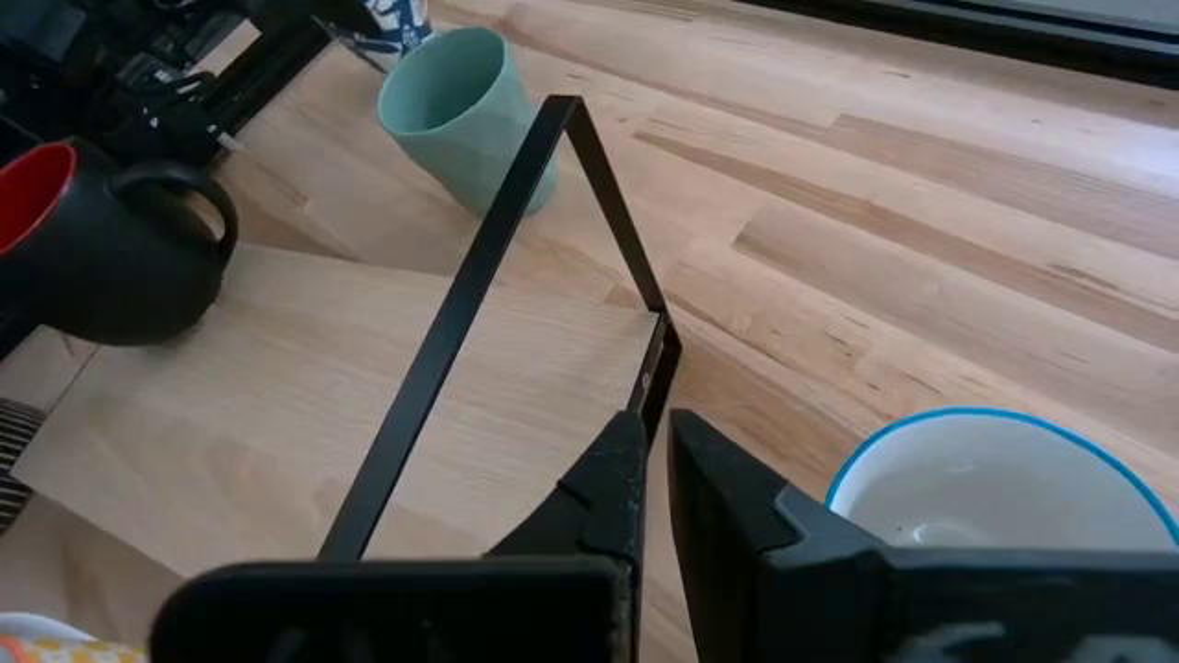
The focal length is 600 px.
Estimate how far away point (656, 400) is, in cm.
31.3
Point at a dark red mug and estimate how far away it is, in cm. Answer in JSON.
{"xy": [113, 256], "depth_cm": 33.3}
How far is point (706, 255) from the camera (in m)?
0.35
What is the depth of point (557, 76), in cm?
47.2
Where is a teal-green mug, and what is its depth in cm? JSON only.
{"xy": [468, 148], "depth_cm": 34.5}
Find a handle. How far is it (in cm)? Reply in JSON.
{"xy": [153, 172], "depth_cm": 34.5}
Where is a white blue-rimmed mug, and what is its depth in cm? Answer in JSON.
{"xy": [980, 477], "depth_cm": 19.4}
